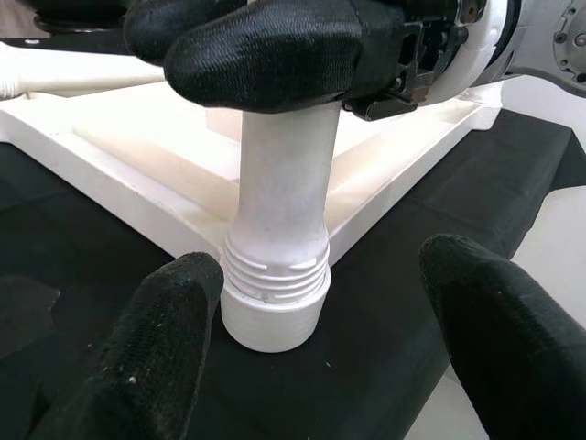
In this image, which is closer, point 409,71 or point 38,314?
point 409,71

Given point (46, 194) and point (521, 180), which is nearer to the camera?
point (46, 194)

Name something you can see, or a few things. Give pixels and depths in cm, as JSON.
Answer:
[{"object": "corner socket", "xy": [276, 313], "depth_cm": 17.7}]

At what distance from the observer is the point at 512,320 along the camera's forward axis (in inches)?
2.57

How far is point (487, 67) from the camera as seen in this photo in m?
0.155

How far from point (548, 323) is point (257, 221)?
0.113 m

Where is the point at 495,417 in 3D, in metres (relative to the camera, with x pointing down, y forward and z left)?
(0.036, 0.067, -0.037)

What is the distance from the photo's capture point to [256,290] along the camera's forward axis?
17.2cm

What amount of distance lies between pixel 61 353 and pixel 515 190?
0.436 meters

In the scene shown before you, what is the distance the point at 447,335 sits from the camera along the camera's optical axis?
85 mm

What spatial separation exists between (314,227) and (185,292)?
0.092 meters

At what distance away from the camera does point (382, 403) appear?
0.195 meters

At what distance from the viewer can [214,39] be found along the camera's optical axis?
70 mm

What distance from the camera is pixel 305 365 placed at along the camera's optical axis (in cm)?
20.3

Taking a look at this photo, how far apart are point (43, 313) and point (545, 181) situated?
51.9 centimetres

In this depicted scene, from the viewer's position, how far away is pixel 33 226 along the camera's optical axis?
25.1cm

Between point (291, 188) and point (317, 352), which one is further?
point (317, 352)

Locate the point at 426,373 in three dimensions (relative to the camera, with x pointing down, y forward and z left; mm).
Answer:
(89, 214, -77)
